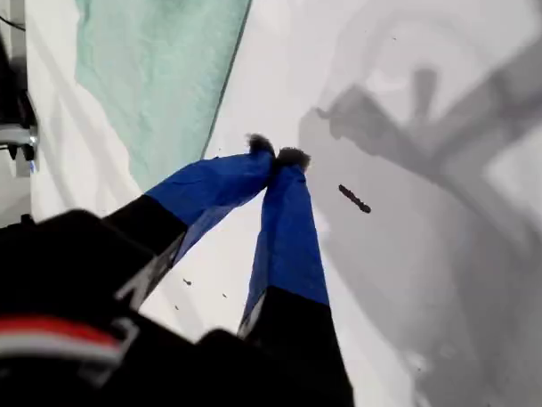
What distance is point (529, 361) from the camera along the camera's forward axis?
0.133 metres

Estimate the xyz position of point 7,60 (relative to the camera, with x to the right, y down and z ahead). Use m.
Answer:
(-0.452, -0.246, 0.754)

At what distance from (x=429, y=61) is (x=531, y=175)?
0.047 m

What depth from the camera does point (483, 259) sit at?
139mm

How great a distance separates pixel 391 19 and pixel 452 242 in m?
0.078

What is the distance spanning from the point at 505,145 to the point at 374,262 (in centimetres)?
6.9

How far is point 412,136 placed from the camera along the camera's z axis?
150 mm

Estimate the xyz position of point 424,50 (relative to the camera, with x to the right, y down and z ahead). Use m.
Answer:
(0.049, -0.049, 0.141)

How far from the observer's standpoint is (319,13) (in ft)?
0.569

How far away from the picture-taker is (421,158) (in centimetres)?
14.9

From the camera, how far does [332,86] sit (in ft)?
0.576

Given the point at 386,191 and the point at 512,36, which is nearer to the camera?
the point at 512,36

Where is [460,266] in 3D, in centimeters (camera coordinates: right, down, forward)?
(6.3, 2.1, 14.6)

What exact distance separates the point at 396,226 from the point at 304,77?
7.5 cm

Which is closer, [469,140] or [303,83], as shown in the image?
[469,140]

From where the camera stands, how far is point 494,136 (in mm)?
129

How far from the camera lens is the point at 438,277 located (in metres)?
0.153

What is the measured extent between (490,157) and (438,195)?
0.022 meters

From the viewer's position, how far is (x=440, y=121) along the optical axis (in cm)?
14.1

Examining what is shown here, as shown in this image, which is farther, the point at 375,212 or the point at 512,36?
the point at 375,212
